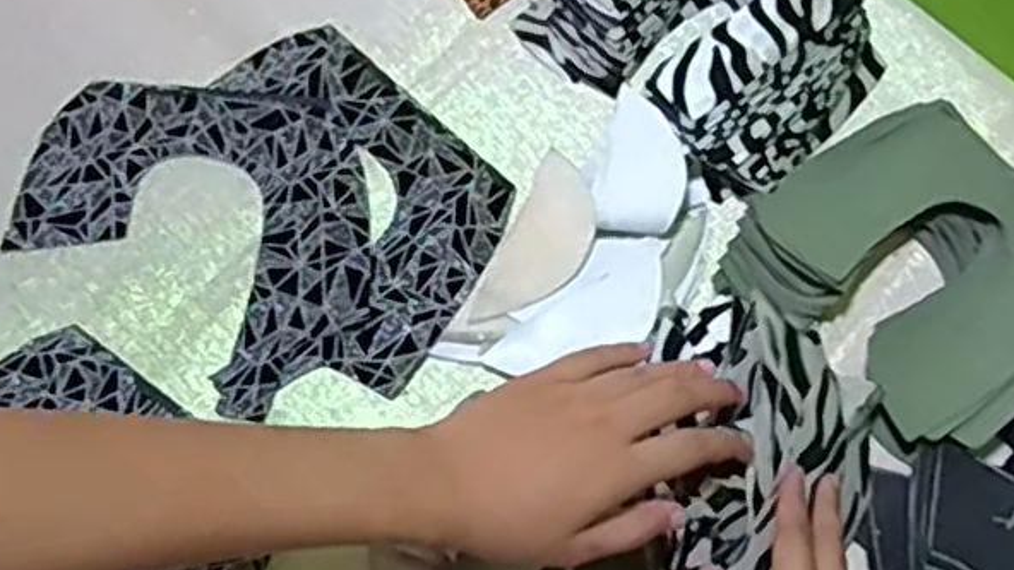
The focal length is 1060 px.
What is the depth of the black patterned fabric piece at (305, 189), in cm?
55.6
